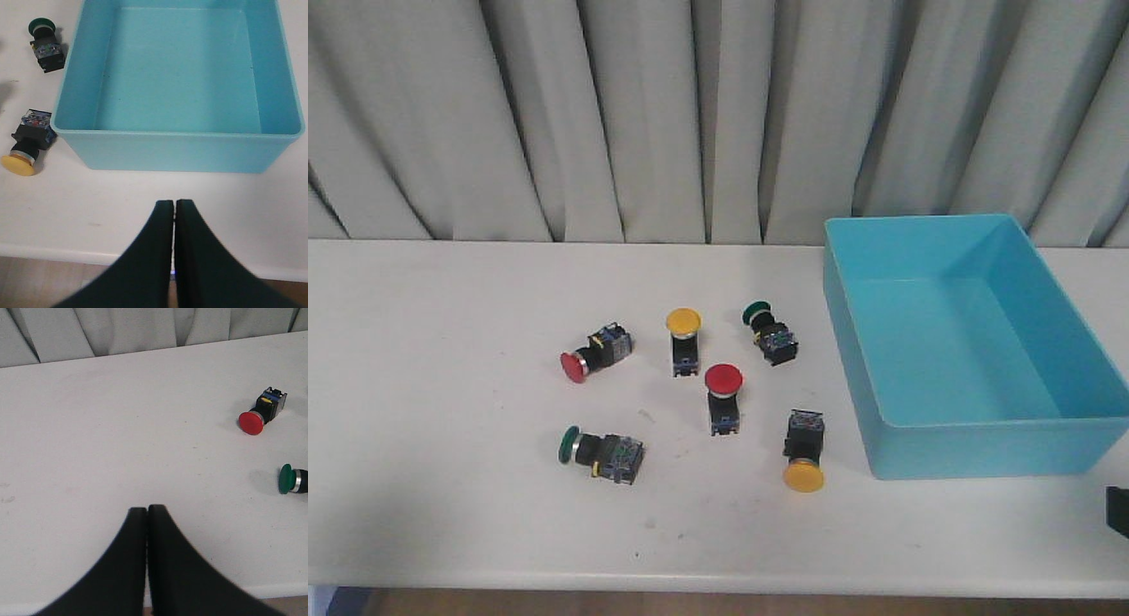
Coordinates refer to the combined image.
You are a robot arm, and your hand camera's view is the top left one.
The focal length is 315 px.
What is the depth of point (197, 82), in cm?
44.5
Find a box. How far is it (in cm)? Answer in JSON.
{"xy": [181, 134], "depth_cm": 29.1}
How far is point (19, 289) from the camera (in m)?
0.99
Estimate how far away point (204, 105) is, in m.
0.42
